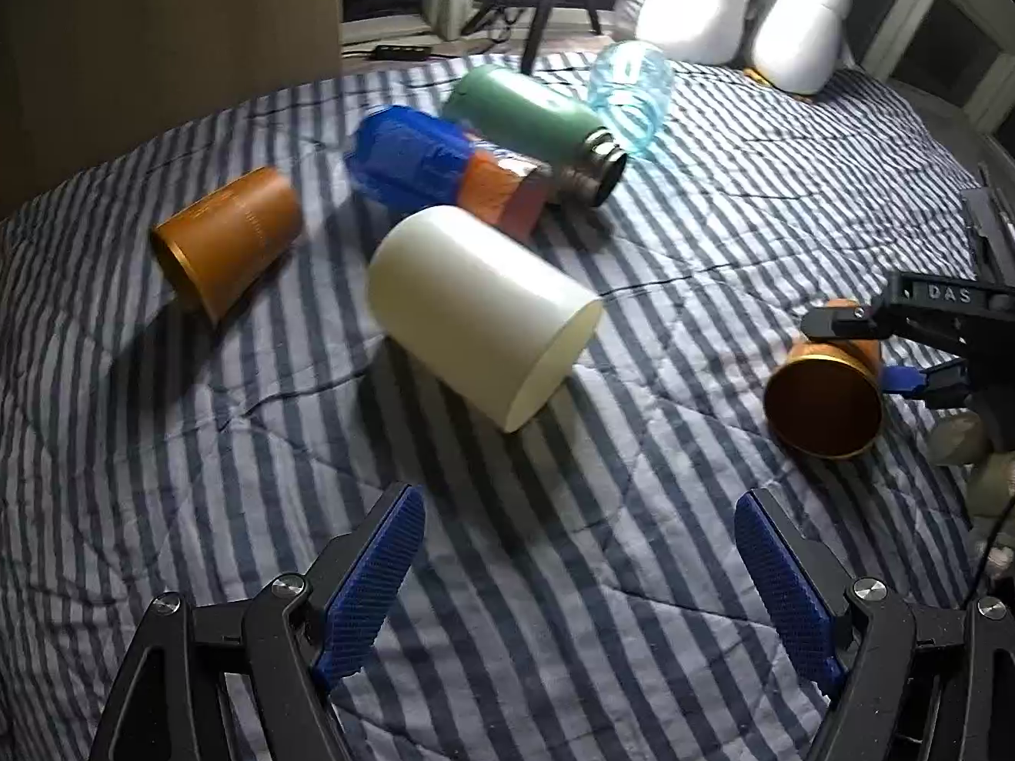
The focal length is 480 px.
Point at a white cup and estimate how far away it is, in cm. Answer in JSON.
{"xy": [499, 322], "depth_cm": 19.2}
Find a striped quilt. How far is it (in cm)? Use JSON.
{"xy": [579, 659], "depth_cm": 18.8}
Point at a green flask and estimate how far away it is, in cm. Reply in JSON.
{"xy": [507, 107], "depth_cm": 28.2}
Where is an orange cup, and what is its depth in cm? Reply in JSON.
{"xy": [221, 242], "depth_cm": 19.7}
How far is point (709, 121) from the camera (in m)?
0.450
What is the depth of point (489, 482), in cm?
22.5
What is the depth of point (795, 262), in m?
0.359
